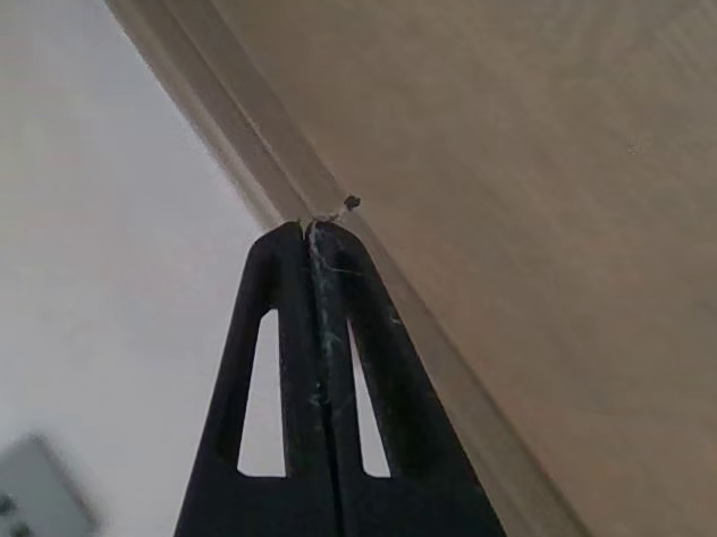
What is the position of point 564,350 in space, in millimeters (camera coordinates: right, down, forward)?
(134, 56, 513)

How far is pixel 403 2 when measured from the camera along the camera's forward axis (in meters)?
0.43

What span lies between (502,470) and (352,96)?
0.998 feet

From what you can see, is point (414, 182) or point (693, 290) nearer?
point (693, 290)

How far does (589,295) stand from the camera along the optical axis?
0.46 m

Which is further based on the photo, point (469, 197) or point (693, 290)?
point (469, 197)

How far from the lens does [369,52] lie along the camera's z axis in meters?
0.49

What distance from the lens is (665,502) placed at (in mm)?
521

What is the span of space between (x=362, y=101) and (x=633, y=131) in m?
0.21

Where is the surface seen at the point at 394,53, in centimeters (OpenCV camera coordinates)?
(2.0, -13.5, 46.9)

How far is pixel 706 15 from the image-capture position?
0.30 meters

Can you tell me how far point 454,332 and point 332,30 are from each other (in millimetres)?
252

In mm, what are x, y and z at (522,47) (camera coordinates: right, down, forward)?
(80, -111, 382)

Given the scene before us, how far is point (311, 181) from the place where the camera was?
579 millimetres

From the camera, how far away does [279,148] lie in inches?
22.63

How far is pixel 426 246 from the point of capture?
572mm

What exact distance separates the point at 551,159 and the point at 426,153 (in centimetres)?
10.9

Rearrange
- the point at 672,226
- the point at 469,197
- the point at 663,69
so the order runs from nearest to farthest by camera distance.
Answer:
the point at 663,69, the point at 672,226, the point at 469,197

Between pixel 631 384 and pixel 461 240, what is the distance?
0.466ft

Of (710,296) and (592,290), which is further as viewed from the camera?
(592,290)

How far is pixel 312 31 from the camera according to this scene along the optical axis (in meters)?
0.52

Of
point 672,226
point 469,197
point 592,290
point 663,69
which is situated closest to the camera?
point 663,69

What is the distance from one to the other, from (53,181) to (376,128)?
242mm
